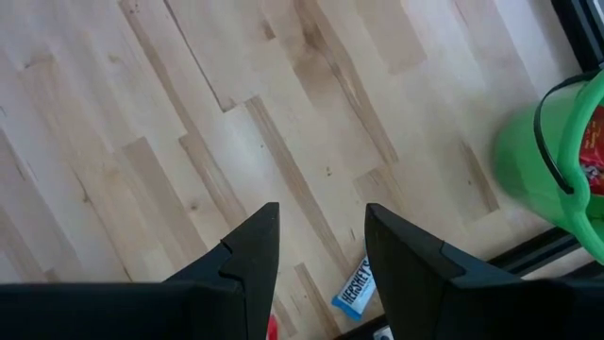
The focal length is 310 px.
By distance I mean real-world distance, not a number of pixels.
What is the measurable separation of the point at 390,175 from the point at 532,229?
170 millimetres

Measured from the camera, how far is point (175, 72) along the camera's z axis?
0.324 metres

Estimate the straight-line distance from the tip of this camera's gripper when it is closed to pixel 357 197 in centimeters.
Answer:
23.0

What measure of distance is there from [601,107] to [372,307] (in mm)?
288

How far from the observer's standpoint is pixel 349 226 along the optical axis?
1.099 feet

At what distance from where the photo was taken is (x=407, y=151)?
32.9 centimetres

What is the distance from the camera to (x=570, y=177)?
0.195 m

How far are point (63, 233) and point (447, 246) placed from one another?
402 mm

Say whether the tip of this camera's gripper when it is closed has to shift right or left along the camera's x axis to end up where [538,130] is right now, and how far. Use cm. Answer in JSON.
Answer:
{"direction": "right", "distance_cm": 15.8}

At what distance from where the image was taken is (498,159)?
31.2cm

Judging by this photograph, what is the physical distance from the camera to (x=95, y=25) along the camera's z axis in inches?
12.65

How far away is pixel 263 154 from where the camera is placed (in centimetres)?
33.0

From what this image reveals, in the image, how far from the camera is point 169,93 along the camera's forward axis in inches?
12.83

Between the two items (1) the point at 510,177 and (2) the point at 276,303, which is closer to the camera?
(1) the point at 510,177

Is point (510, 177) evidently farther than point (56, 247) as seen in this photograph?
No

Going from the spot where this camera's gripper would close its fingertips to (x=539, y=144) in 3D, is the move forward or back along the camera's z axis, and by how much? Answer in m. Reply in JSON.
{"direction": "forward", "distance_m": 0.102}

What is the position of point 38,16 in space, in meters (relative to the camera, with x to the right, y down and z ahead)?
(-0.277, -0.159, 0.321)

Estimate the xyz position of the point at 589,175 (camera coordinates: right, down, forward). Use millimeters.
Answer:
(254, 7, 267)

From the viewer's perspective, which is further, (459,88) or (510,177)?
(459,88)

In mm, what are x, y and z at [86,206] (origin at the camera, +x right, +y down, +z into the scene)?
(-236, 43, 335)

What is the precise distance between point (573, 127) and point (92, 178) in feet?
1.410

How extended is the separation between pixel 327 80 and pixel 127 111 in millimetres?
216

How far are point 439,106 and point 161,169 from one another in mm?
306

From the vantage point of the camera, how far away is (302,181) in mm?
332

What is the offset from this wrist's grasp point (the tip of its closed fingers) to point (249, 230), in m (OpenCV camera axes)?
(-0.024, -0.002, -0.028)
